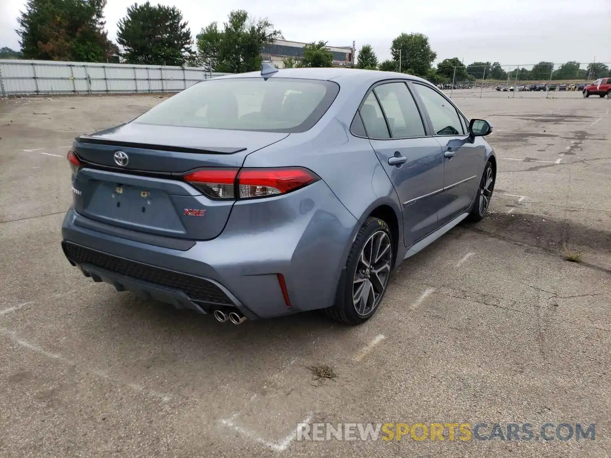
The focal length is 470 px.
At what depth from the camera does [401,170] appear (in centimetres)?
319

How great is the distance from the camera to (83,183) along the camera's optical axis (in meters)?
2.69

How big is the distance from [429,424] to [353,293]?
0.88 metres

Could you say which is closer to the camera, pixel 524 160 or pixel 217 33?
pixel 524 160

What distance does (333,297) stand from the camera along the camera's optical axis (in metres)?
2.71

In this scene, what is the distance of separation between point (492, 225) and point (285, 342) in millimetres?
3376

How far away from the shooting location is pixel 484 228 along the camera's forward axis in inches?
204

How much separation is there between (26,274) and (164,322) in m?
1.49

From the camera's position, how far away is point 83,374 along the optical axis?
252 centimetres

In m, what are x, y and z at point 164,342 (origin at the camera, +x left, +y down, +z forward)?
(0.86, 0.69, 2.83)

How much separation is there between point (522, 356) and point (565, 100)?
41461 millimetres

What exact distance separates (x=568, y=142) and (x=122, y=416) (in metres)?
13.0

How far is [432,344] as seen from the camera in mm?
2867

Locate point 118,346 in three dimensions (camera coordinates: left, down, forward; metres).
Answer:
(1.12, 0.70, 2.79)

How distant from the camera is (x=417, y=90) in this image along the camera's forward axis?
12.8 feet

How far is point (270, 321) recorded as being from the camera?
10.2 feet

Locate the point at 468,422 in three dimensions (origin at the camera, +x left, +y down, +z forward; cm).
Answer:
(-78, 92, 222)

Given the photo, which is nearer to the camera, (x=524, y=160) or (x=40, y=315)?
(x=40, y=315)

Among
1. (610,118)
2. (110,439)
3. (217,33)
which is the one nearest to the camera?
(110,439)

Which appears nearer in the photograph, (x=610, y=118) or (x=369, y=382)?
(x=369, y=382)

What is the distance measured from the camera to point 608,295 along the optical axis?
11.7 feet

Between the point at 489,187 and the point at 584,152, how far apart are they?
662cm

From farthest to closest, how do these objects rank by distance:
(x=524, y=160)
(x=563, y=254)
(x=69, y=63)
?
(x=69, y=63) > (x=524, y=160) > (x=563, y=254)
